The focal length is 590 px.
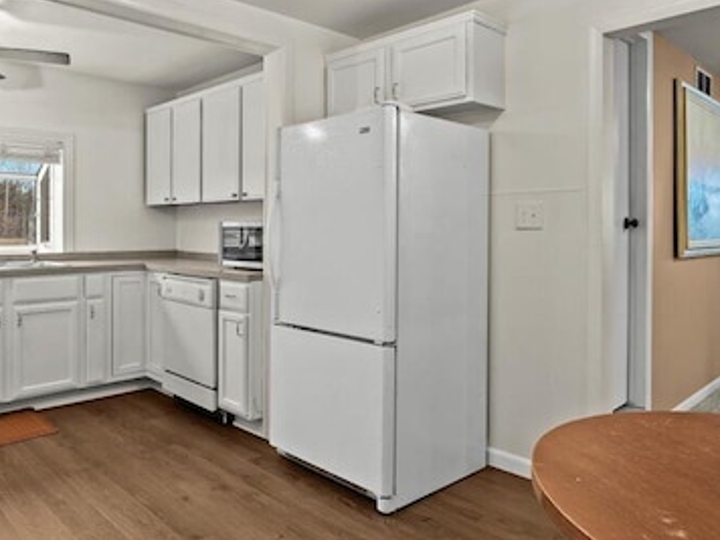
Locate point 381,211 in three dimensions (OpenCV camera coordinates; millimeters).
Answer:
(74, -252, 2500)

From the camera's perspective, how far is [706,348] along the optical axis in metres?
4.56

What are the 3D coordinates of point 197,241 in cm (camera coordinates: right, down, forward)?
(-135, -24, 470)

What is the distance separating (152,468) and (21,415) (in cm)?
125

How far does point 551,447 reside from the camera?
1220mm

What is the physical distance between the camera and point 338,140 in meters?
2.66

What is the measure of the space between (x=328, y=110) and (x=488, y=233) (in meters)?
1.13

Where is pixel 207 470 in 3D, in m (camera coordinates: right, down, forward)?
(-0.77, 0.98, 2.91)

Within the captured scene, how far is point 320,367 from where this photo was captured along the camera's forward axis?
2798 millimetres

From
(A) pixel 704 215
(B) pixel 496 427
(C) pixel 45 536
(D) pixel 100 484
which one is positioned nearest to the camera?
(C) pixel 45 536

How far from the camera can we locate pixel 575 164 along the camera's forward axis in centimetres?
282

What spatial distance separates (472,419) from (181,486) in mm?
1423

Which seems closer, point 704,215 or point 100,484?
point 100,484

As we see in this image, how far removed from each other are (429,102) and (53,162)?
292 centimetres

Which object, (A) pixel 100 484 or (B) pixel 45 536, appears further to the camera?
(A) pixel 100 484

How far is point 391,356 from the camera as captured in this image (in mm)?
2546

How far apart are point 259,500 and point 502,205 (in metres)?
1.81

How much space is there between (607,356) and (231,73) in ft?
10.2

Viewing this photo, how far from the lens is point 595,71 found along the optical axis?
9.01ft

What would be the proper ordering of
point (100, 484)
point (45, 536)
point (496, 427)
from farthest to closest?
point (496, 427)
point (100, 484)
point (45, 536)

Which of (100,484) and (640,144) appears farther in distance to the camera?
(640,144)

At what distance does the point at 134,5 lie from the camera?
8.05 feet

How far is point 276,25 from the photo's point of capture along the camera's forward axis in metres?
3.11
